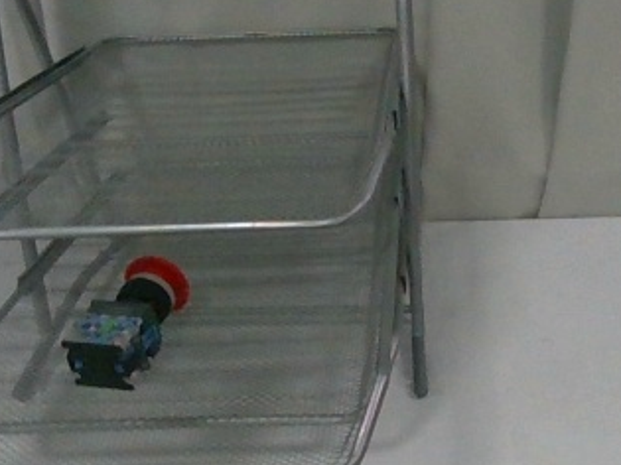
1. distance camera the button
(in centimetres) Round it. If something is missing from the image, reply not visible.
41
